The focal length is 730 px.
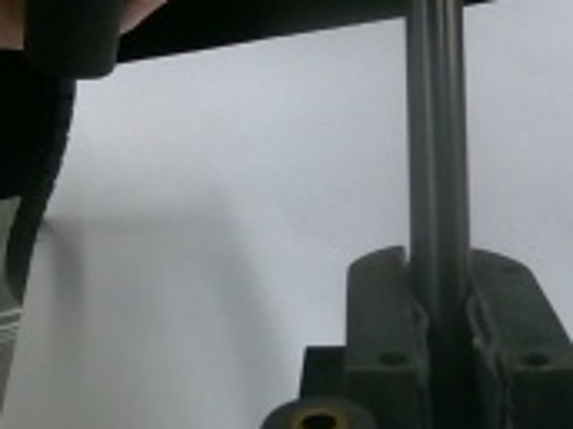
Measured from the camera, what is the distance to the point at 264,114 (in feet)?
1.287

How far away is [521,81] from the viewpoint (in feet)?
1.252

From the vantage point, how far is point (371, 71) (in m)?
0.418

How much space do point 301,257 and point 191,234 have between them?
53 mm

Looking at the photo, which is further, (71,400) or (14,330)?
(14,330)

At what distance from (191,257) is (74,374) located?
0.067m

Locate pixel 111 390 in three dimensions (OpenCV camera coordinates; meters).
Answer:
(-0.056, 0.058, 0.240)

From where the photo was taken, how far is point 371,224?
293mm

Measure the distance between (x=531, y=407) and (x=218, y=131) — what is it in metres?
0.326

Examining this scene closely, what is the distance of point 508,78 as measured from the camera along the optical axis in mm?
386

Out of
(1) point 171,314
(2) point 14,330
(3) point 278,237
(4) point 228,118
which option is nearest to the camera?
(1) point 171,314

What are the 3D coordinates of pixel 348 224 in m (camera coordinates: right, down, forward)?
(0.026, 0.004, 0.296)

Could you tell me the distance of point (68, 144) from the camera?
1.314ft

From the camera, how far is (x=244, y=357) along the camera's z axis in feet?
0.792

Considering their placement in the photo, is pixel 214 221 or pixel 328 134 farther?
pixel 328 134

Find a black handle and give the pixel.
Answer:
(438, 84)

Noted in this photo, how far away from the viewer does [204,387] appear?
233mm
